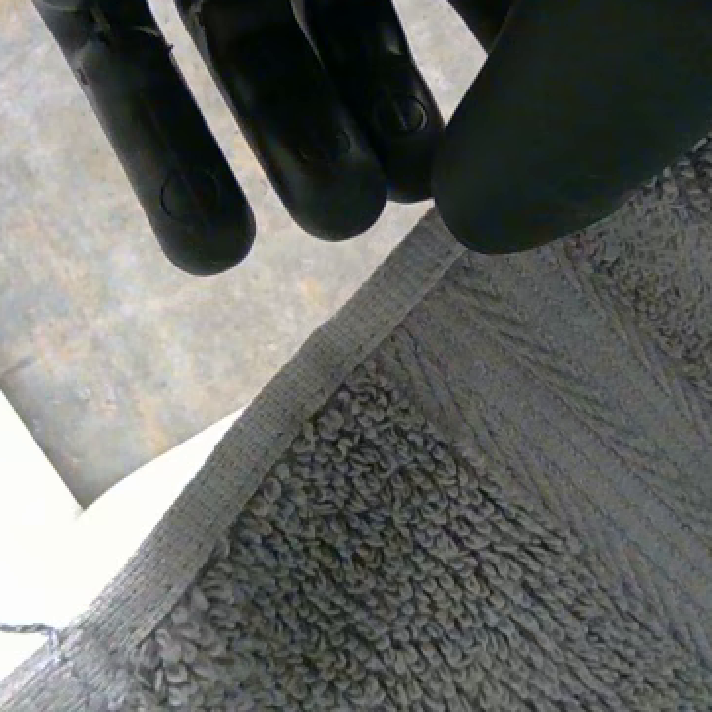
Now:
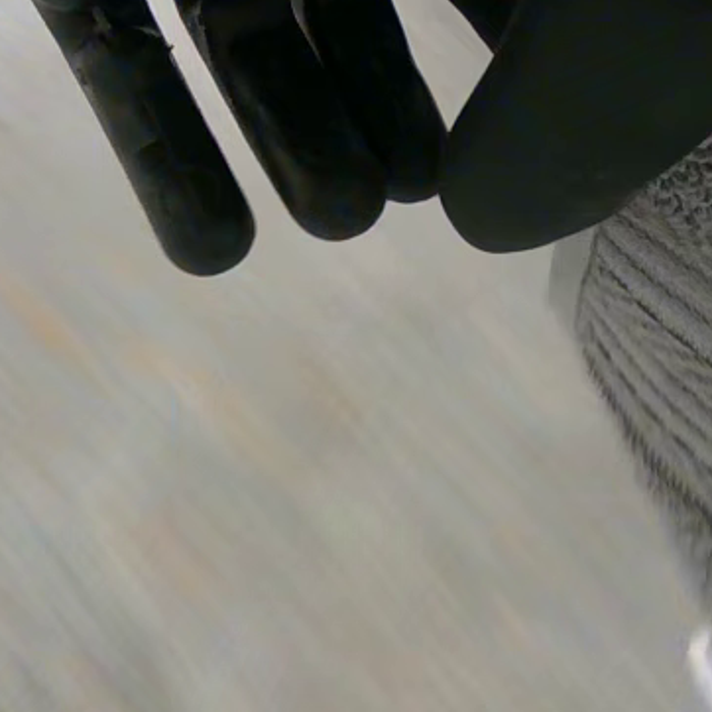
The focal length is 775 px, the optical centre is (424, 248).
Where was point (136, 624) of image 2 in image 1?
out of view
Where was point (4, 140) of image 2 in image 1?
out of view
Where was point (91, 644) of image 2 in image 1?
out of view
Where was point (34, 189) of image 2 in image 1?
out of view
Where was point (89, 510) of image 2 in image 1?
out of view
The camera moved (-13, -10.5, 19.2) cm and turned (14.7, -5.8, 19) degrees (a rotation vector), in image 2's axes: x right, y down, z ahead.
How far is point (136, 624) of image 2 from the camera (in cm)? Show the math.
Same point in image 1: out of view, so can't triangulate
Depth ≈ 49.8 cm
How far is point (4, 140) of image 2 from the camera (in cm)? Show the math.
Same point in image 1: out of view, so can't triangulate
Depth ≈ 55.3 cm
